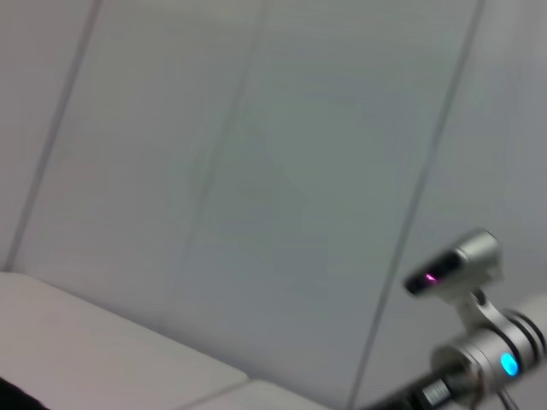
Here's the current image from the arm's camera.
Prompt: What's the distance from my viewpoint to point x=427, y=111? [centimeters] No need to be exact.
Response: About 86 cm.

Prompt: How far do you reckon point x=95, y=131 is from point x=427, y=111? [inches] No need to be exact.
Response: About 26 in.

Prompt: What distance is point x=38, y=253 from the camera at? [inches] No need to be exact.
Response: About 43 in.

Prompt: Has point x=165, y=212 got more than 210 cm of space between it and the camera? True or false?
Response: False.

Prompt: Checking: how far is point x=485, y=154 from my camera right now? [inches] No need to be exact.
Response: About 32 in.

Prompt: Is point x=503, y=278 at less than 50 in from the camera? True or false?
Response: True.

